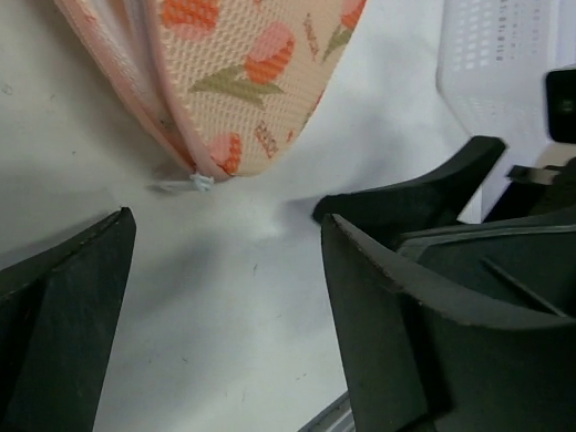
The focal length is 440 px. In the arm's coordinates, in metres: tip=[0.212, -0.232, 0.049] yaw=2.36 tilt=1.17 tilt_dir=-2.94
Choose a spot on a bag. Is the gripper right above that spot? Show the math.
Bag: at (216, 10)
Spot straight below the gripper: (148, 211)
Error right in the image ≈ -0.017 m (measured in the arm's xy plane; from this camera angle, the point appears right of the landing spot)
Error up in the image ≈ 0.065 m
Image right, in the arm's axes = (cos(yaw), sin(yaw)) = (cos(2.36), sin(2.36)) = (-0.710, 0.704)
Image up, in the arm's axes = (-sin(yaw), cos(yaw)) = (-0.704, -0.710)
Move = error right * image right + error up * image up = -0.017 * (-0.710, 0.704) + 0.065 * (-0.704, -0.710) = (-0.034, -0.058) m
New position = tip + move = (0.212, -0.232) + (-0.034, -0.058) = (0.178, -0.290) m
Distance to move = sqrt((-0.034)^2 + (-0.058)^2) = 0.067 m
Lined up (within 0.02 m)? 0.067 >= 0.02, so no
